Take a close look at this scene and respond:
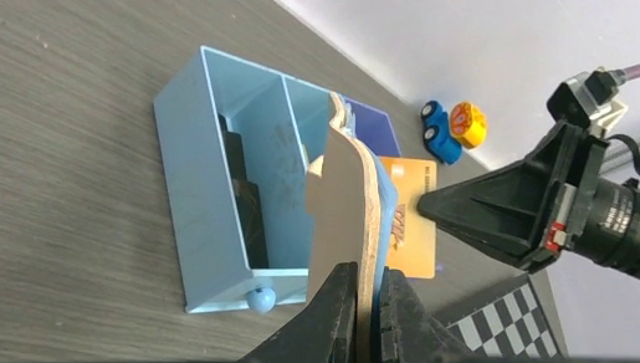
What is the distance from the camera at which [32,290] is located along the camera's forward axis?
0.30m

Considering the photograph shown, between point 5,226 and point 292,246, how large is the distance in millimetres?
176

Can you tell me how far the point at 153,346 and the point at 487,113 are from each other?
64.4cm

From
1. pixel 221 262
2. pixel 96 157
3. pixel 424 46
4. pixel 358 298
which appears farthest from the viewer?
pixel 424 46

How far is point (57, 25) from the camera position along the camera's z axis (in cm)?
39.6

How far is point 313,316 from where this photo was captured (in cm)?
10.5

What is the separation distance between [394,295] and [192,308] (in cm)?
26.8

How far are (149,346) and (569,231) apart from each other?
27.0cm

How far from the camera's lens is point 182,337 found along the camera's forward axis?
1.148ft

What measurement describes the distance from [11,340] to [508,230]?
0.966 ft

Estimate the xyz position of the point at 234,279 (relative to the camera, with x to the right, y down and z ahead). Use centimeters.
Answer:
(-5.1, 5.9, 32.8)

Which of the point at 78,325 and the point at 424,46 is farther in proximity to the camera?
the point at 424,46

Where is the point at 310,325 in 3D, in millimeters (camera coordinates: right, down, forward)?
(-2, 27, 100)

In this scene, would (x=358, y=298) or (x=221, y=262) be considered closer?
(x=358, y=298)

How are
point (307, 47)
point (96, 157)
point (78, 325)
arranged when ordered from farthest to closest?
point (307, 47) > point (96, 157) > point (78, 325)

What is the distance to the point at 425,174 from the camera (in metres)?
0.38

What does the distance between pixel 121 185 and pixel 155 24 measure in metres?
0.16

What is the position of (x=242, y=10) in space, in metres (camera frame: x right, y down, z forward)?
(-0.077, -0.174, 0.570)

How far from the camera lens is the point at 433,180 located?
1.233 feet

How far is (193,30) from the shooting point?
49.9 centimetres

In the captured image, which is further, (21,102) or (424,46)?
(424,46)

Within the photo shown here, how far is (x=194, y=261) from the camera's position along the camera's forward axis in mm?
361

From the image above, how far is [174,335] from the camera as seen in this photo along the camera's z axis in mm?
347
